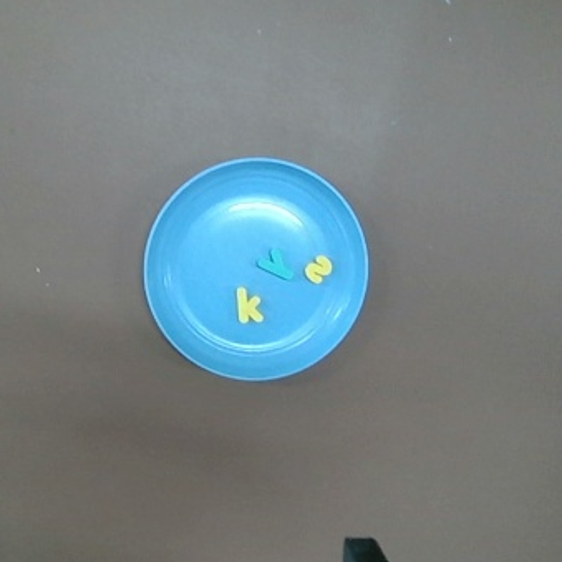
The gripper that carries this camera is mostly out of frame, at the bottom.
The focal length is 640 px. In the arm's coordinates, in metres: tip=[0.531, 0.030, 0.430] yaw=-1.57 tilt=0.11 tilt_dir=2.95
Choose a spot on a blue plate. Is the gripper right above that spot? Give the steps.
Blue plate: pixel (254, 264)
Spot straight below the gripper: (194, 283)
Error right in the picture ≈ 0.054 m
Error up in the picture ≈ 0.015 m
Picture right, in the arm's axes = (cos(yaw), sin(yaw)) = (cos(-1.57), sin(-1.57)) = (0.001, -1.000)
Picture up, in the arm's axes = (-sin(yaw), cos(yaw)) = (1.000, 0.001)
Move = error right × picture right + error up × picture up = 0.054 × (0.001, -1.000) + 0.015 × (1.000, 0.001) = (0.015, -0.054) m
Target = tip + move = (0.531, 0.030) + (0.015, -0.054) = (0.546, -0.024) m
Distance to move = √(0.015² + (-0.054)²) = 0.056 m
Lined up (within 0.02 m)? 0.056 ≥ 0.02, so no
